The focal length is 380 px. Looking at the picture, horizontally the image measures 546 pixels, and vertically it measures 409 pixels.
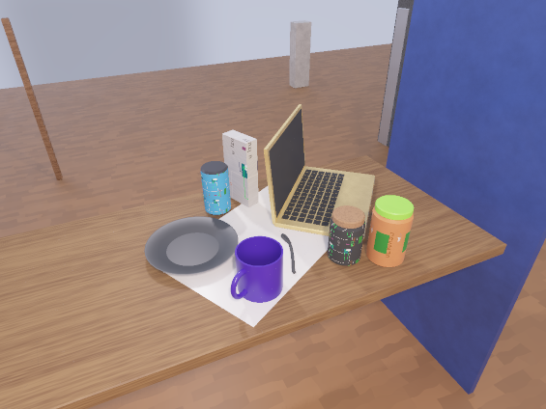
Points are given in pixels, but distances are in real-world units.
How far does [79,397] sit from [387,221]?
0.583 m

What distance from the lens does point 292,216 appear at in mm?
917

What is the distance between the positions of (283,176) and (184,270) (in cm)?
33.3

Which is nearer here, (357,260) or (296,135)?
(357,260)

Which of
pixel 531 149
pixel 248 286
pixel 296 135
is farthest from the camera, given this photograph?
pixel 296 135

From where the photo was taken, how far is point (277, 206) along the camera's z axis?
0.901 meters

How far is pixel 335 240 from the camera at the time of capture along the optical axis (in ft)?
2.495

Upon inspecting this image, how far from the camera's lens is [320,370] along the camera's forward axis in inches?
50.02

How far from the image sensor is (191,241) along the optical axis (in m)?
0.851

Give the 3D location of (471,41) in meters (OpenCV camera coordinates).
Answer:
(0.468, -0.385, 0.919)

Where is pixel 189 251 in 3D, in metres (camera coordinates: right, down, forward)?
(-0.180, 0.101, 0.823)

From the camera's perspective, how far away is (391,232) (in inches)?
28.87

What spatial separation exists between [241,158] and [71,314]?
48.4 cm

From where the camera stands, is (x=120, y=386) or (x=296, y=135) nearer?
(x=120, y=386)

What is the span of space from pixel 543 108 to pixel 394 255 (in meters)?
0.438

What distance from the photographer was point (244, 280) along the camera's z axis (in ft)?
2.246

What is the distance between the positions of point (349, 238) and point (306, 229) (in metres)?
0.151

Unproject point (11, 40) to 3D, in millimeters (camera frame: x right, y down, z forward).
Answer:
(-1359, -850, 1933)

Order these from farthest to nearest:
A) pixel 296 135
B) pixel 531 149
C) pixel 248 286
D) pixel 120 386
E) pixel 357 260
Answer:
pixel 296 135
pixel 531 149
pixel 357 260
pixel 248 286
pixel 120 386

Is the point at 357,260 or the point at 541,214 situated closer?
the point at 357,260

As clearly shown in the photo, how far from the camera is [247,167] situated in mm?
914

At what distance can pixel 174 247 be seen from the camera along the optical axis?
32.83 inches

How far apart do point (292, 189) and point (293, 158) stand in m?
0.082
